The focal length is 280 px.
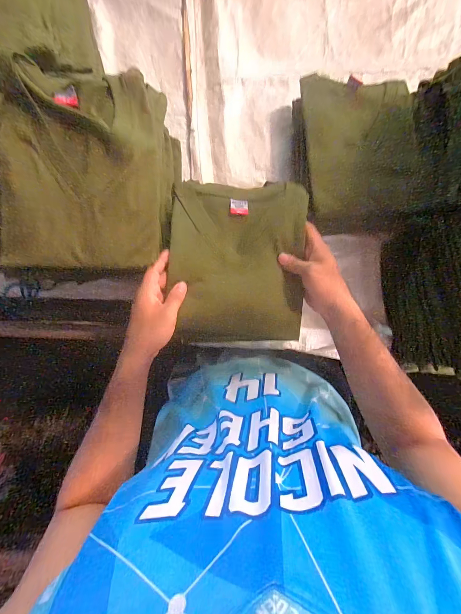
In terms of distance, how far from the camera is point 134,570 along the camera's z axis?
0.196 m

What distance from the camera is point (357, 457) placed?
0.267m

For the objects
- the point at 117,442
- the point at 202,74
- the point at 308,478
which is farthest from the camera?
the point at 202,74

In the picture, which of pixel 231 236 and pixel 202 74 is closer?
pixel 231 236

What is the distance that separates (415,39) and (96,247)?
2.834ft

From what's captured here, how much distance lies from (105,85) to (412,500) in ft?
1.946

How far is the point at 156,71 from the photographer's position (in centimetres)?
63.6

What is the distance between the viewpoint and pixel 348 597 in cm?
16.2

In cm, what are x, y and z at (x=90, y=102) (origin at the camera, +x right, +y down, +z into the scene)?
(-19.4, -28.4, 38.6)

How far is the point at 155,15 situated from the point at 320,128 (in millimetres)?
490

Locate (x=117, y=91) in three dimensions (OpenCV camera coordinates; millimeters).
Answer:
(-161, -307, 397)

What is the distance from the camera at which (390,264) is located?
58.6cm

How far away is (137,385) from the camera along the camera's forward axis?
398 mm

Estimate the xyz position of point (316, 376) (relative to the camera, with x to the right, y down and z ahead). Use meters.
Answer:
(0.166, 0.135, 0.539)

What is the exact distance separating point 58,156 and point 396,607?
21.67 inches

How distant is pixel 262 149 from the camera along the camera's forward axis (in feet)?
2.019

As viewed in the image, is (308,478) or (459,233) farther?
(459,233)

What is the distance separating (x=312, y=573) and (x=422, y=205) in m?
0.585

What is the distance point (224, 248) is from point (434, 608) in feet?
1.407

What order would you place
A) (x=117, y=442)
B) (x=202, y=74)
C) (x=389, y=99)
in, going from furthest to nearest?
(x=202, y=74), (x=389, y=99), (x=117, y=442)

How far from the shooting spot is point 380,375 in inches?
15.96

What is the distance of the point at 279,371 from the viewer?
49.6 cm

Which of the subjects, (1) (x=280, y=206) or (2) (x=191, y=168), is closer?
(1) (x=280, y=206)
